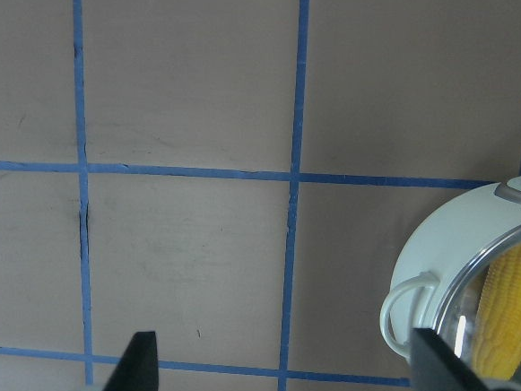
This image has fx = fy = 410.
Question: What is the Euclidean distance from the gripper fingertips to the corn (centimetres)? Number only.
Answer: 30.7

